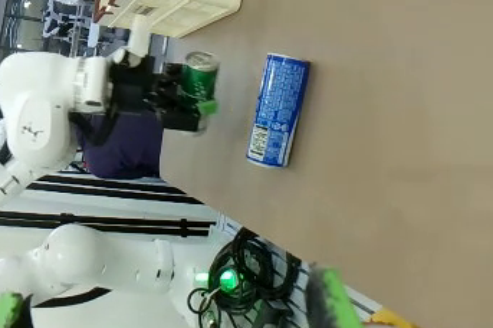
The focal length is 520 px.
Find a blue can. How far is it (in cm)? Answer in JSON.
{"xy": [285, 74], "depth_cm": 58.5}
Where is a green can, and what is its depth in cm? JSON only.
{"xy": [199, 69], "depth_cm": 80.0}
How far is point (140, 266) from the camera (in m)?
0.98
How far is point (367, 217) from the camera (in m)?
0.46
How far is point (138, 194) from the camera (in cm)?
186.3
